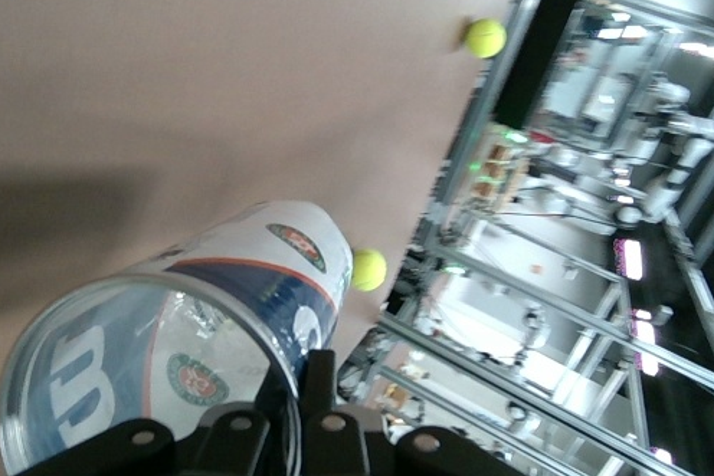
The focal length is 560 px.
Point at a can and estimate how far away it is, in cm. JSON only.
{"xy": [180, 335], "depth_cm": 23.1}
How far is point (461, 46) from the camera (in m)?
1.03
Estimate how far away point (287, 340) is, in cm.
15.6
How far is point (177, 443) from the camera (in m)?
0.12
